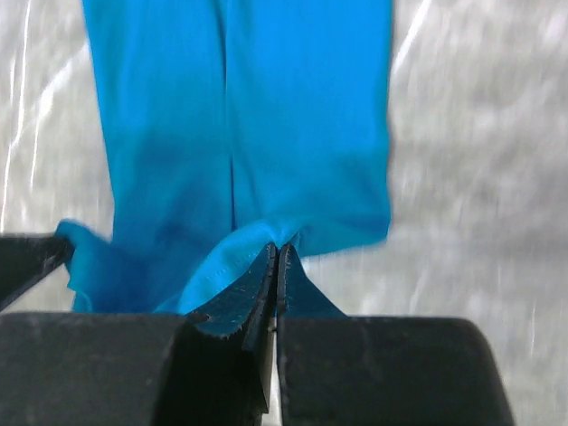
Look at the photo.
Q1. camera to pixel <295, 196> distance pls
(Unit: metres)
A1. About 0.242 metres

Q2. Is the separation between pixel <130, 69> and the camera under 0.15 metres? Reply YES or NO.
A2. NO

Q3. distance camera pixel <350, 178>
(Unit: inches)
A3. About 9.1 inches

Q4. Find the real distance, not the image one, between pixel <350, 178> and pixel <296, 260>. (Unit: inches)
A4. About 4.6 inches

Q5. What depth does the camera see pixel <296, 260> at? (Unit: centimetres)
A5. About 12.6 centimetres

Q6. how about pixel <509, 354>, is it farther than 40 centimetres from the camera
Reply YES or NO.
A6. NO

